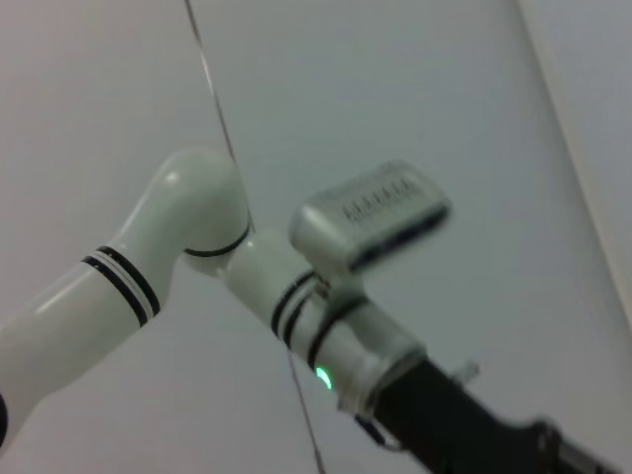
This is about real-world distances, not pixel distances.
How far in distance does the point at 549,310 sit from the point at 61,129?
2.030ft

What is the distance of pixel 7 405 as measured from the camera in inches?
17.58

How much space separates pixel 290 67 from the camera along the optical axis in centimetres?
89.8

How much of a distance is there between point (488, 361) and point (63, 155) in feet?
1.801

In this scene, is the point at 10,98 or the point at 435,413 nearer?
the point at 435,413

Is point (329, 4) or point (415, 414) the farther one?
point (329, 4)

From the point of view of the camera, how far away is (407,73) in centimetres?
92.6

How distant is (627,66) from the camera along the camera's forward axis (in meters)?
0.845

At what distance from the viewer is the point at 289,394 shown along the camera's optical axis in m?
0.837

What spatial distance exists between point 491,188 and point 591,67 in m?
0.184

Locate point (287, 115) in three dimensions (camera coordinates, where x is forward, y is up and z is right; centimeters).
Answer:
(89.2, 14.6, -3.3)

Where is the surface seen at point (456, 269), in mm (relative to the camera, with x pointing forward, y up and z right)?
(908, -41, 174)

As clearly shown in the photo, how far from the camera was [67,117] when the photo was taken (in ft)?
2.743

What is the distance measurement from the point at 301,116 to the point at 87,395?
39.9 cm

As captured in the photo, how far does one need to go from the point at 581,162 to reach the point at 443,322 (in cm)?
27.6

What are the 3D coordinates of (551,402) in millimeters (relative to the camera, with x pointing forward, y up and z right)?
(902, -205, 291)

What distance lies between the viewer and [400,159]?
2.992ft

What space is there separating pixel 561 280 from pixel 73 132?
2.013 feet

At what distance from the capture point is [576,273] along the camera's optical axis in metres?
0.937

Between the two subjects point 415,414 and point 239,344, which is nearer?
point 415,414

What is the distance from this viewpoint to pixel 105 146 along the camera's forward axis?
84.0cm
